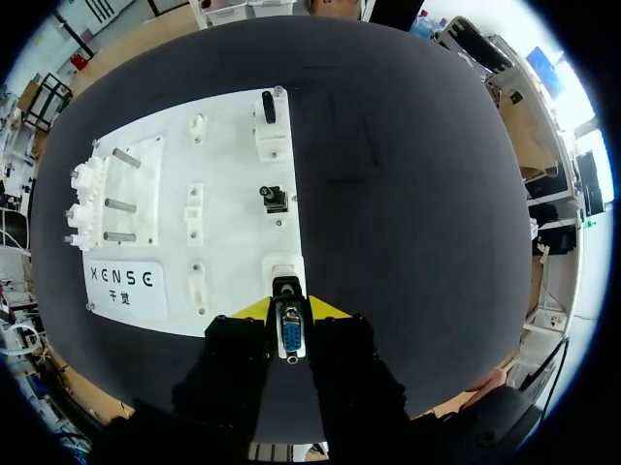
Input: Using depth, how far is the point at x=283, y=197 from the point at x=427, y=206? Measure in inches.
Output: 6.2
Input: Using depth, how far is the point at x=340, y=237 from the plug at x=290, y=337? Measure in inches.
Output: 4.4
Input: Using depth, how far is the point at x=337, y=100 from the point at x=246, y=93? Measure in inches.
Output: 4.0
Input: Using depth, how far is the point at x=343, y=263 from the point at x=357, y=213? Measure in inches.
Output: 1.9
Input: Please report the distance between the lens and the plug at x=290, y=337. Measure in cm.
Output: 9.2
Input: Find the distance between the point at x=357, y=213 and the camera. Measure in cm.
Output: 18.9
